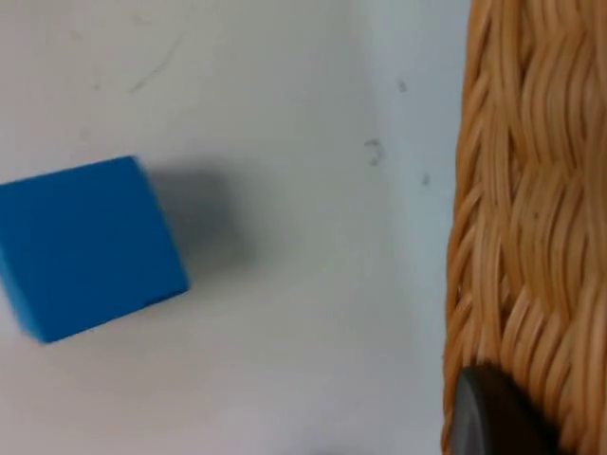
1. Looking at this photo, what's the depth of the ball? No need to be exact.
I can't answer that: there isn't a ball in the photo.
2. Point to a blue cube.
[90, 246]
